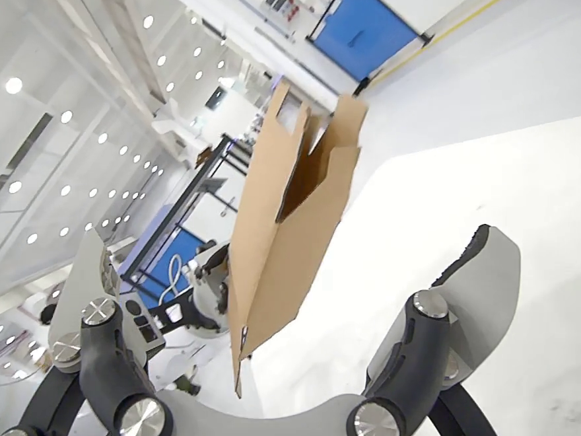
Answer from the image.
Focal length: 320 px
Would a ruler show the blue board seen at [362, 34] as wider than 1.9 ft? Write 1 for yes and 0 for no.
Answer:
1
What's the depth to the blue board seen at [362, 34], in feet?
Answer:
11.3 ft
